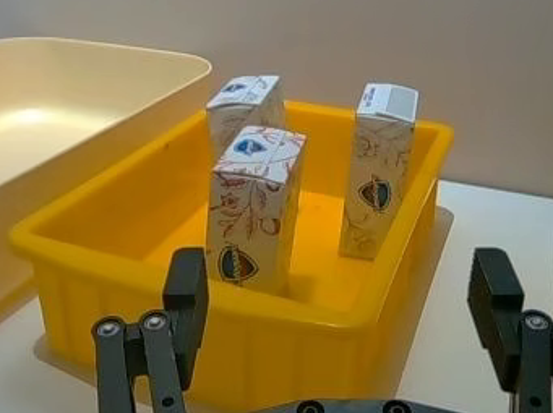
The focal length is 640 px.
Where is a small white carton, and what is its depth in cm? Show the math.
Position in the image: (386, 112)
Endpoints: (368, 259), (389, 85)
Span in pixels = √((389 - 368)² + (259 - 85)²) = 175 px
Real span ≈ 11.1 cm
Distance from the camera = focal length × real span / span in pixels = 640 × 11.1 / 175 = 40.6 cm
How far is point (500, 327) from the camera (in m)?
0.149
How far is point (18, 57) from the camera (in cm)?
62.1
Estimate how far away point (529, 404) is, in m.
0.133
